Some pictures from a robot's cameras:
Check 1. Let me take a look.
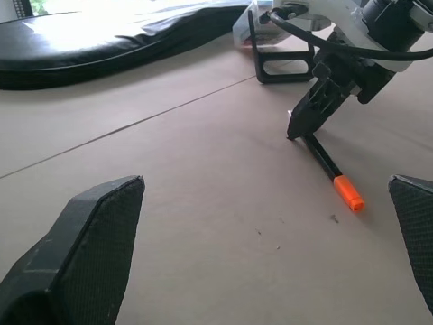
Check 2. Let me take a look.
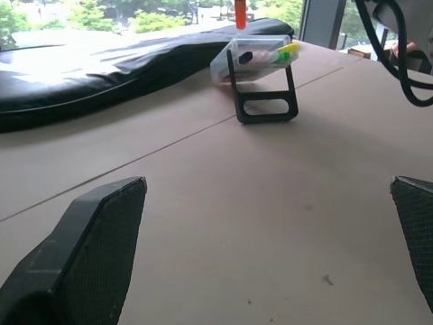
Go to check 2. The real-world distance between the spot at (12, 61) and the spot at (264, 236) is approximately 40.7 cm.
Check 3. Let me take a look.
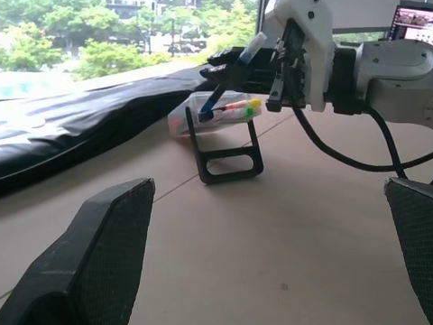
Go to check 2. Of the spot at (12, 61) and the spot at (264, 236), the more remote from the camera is the spot at (12, 61).
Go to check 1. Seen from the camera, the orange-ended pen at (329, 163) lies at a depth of 29.1 cm.
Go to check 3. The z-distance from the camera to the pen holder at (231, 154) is 41.2 cm.
